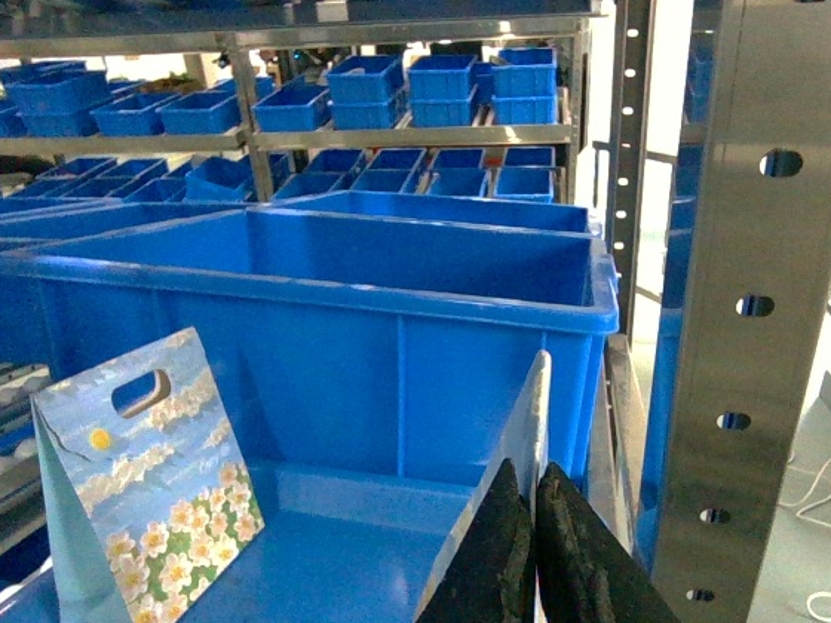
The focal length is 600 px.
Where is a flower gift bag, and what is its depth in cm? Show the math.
Position in the image: (152, 509)
Endpoints: (49, 532), (243, 462)
Size in pixels = √((243 − 49)² + (532 − 462)²) = 206 px
Physical size ≈ 12.3 cm
Distance = focal length × physical size / size in pixels = 600 × 12.3 / 206 = 35.8 cm
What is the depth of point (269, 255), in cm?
79.5
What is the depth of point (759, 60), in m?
0.176
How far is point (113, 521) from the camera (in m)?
0.319
